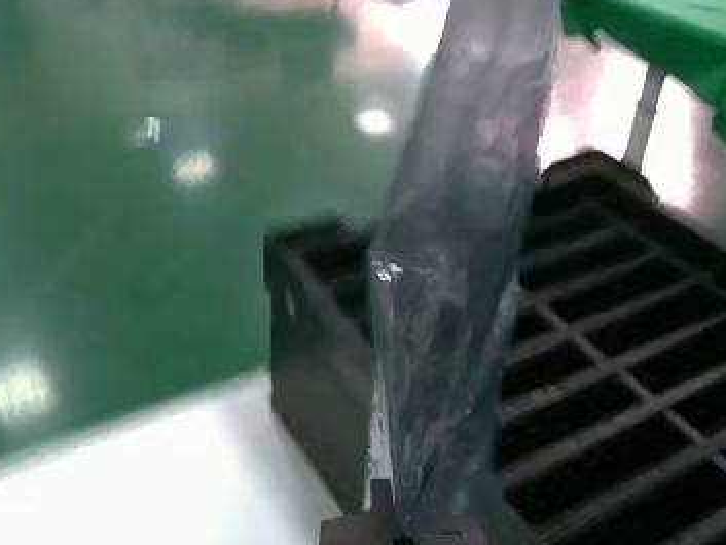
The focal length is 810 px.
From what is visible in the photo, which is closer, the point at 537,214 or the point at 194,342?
the point at 537,214

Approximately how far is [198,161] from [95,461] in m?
1.969

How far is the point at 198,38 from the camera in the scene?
10.706ft

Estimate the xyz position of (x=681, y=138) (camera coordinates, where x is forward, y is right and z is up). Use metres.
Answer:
(2.705, 1.083, 0.455)

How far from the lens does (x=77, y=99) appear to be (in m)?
2.748

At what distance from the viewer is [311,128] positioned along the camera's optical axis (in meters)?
2.699

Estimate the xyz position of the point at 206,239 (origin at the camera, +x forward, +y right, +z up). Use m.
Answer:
(2.154, -0.415, 0.090)

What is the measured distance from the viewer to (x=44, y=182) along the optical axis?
90.82 inches

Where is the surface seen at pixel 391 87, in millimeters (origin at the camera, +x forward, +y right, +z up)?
(3013, 110, 701)

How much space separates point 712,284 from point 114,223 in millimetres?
1833

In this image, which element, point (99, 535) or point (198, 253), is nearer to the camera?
point (99, 535)

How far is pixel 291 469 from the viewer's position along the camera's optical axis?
0.602m

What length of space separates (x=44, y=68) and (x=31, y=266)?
1.242 m

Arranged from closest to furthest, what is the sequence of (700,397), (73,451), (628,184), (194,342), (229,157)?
1. (700,397)
2. (73,451)
3. (628,184)
4. (194,342)
5. (229,157)

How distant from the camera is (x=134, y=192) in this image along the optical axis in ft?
7.570

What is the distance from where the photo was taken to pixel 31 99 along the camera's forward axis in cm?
272.2

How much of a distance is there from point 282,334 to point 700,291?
312 millimetres

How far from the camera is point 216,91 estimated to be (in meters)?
2.880

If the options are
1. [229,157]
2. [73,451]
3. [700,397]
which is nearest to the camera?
[700,397]

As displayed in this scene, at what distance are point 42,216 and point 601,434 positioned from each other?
1973mm

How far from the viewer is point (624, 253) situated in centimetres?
64.5

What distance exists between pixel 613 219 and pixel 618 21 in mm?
1234
